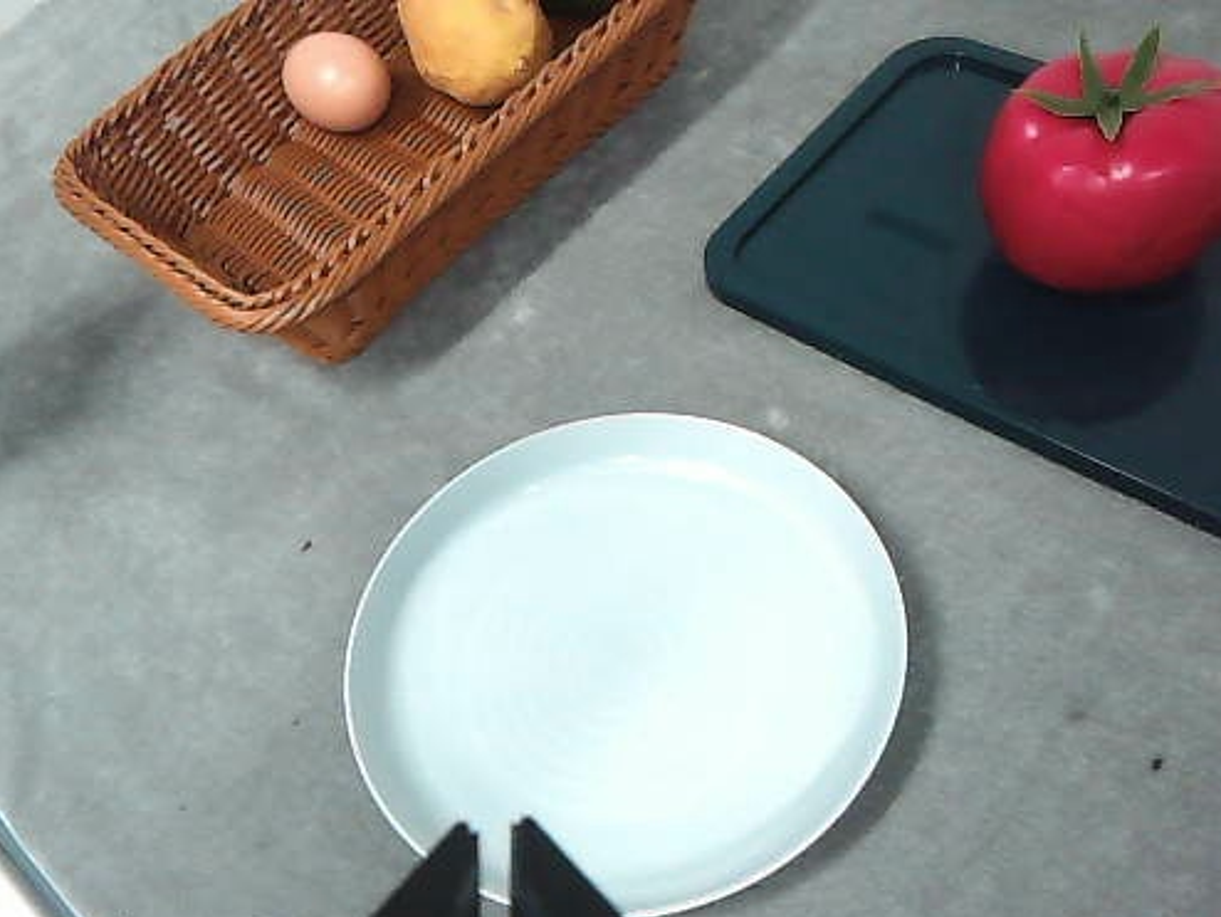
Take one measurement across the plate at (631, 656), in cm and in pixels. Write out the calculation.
Real span ≈ 18.5 cm
Opposite edges: (351, 625), (900, 699)
Apparent span = sqrt((900 - 351)^2 + (699 - 625)^2) = 554 px
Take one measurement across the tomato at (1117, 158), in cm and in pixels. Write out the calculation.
Real span ≈ 7.7 cm
Opposite edges: (1102, 53), (1135, 285)
Apparent span = sqrt((1135 - 1102)^2 + (285 - 53)^2) = 234 px
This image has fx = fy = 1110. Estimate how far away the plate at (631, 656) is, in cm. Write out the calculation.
Depth = focal length * real span / apparent span = 1110 * 18.5 / 554 = 37.1 cm
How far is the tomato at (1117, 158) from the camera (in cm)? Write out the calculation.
Depth = focal length * real span / apparent span = 1110 * 7.7 / 234 = 36.5 cm
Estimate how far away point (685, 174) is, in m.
0.49
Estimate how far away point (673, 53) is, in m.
0.52
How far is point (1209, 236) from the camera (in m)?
0.37
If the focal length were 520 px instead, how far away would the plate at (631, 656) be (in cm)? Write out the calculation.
Depth = focal length * real span / apparent span = 520 * 18.5 / 554 = 17.4 cm
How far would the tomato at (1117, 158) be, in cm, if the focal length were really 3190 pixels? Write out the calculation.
Depth = focal length * real span / apparent span = 3190 * 7.7 / 234 = 105.0 cm
